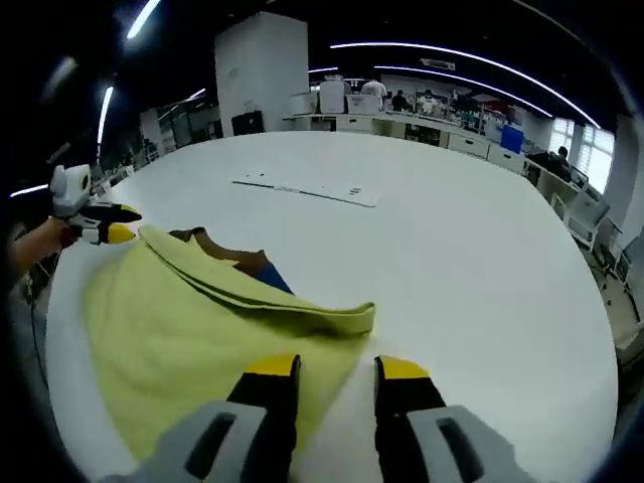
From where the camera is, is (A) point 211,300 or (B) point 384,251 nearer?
(A) point 211,300

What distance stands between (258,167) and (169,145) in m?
6.021

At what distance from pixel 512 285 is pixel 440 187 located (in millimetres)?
235

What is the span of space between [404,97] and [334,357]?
625.1 centimetres

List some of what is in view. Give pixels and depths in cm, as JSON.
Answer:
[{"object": "yellow garment", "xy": [191, 332], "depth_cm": 13.0}, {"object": "flat white strip", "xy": [307, 189], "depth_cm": 31.8}]

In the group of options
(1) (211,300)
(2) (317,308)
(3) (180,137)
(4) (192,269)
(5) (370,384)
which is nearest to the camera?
(5) (370,384)

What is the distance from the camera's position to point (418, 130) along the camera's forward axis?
11.865 feet

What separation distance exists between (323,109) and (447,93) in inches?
172.08

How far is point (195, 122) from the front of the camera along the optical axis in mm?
3812

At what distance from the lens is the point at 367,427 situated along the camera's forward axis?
9.1 cm

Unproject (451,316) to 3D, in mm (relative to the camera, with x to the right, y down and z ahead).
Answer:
(94, 46, 145)

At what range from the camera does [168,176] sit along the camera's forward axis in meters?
0.534

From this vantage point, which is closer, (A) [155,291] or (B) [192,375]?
(B) [192,375]

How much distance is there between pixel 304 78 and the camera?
232.8 centimetres

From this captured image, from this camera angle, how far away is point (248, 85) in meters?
1.862

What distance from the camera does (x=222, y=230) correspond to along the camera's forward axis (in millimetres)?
243

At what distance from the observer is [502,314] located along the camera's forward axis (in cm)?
13.9

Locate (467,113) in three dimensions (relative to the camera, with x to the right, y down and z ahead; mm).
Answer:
(3284, -3539, 3485)
